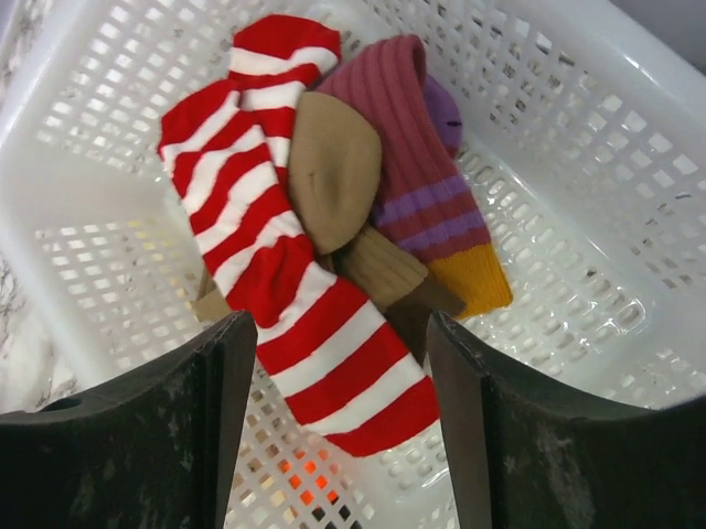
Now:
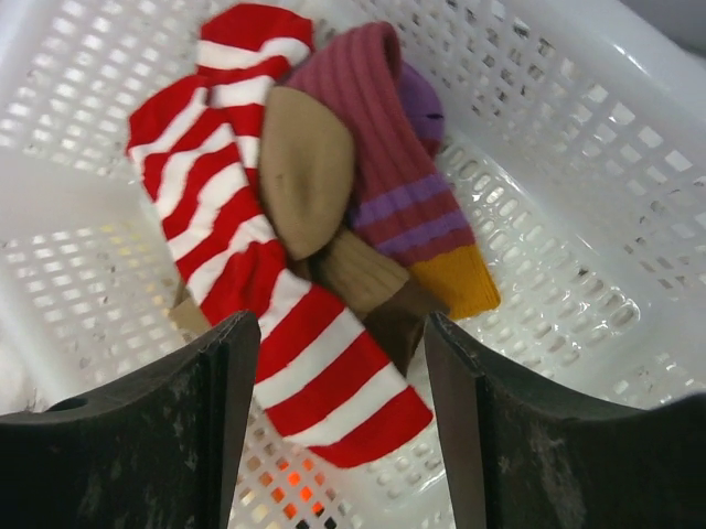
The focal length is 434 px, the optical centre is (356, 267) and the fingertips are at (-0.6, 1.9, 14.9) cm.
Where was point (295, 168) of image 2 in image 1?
[325, 166]
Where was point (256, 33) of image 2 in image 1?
[286, 42]
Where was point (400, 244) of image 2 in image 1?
[421, 241]
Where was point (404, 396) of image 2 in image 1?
[421, 386]
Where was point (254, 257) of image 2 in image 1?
[282, 250]
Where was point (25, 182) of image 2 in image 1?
[61, 176]
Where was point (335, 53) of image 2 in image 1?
[366, 62]
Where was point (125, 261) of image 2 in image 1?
[150, 255]
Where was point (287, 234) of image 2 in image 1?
[315, 229]
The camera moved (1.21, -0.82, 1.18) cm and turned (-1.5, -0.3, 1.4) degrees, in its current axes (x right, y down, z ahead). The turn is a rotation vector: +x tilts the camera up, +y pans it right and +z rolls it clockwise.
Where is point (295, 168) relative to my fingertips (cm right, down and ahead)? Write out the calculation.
In image 1: (325, 166)
Lens distortion: small
Corrected for the turn = (325, 166) rotated by (1.5, 0.3, -1.4) degrees = (324, 155)
Shift in x = 324 − 295 = 29 px
Pixels from centre = 324 − 356 = -32 px
Depth = (focal length × move right − pixels from centre × move ahead) / shift = (434 × 1.21 − (-32) × 1.18) / 29 = (525.14 − (-37.76)) / 29 = 562.9 / 29 = 19.4 cm
Right of the camera = (x − centre x) × depth / focal length = (295 − 356) × 19.4 / 434 = -2.7 cm
Down from the camera = (y − centre y) × depth / focal length = (168 − 267) × 19.4 / 434 = -4.4 cm
From the fingertips = (right, down, depth) − fingertips = (-2.7, -4.4, 19.4) − (-0.6, 1.9, 14.9) = (-2.1, -6.3, 4.5) cm
Between the fingers? no
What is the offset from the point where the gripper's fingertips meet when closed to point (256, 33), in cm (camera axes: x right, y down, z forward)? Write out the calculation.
In image 1: (286, 42)
Lens distortion: small
Corrected for the turn = (286, 42) rotated by (1.5, 0.3, -1.4) degrees = (282, 29)
Shift in x = 282 − 256 = 26 px
Pixels from centre = 282 − 356 = -74 px
Depth = (focal length × move right − pixels from centre × move ahead) / shift = (434 × 1.21 − (-74) × 1.18) / 26 = (525.14 − (-87.32)) / 26 = 612.46 / 26 = 23.6 cm
Right of the camera ≈ -5.5 cm
Down from the camera ≈ -12.9 cm
From the fingertips = (right, down, depth) − fingertips = (-5.5, -12.9, 23.6) − (-0.6, 1.9, 14.9) = (-4.9, -14.8, 8.7) cm
Between the fingers? no
